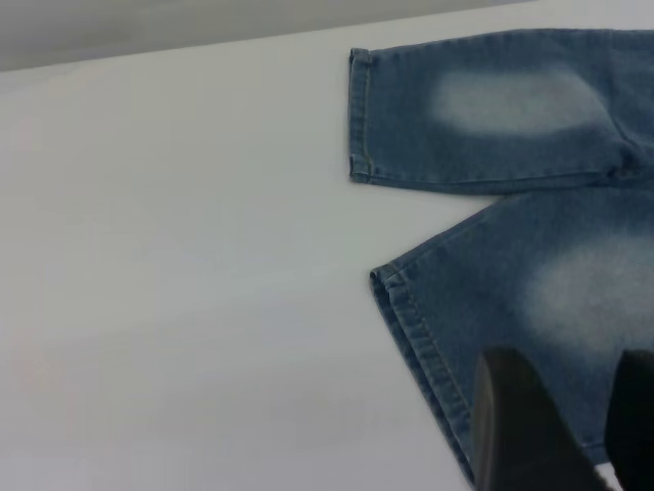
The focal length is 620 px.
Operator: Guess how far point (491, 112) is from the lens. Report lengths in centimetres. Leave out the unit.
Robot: 64.3
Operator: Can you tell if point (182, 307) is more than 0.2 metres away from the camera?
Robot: yes
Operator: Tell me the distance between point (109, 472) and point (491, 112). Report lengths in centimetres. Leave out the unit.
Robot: 47.9
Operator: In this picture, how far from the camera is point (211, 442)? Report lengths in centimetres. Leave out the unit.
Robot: 46.6
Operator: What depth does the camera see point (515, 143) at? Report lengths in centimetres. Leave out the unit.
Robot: 61.4
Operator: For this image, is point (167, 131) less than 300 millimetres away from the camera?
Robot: no
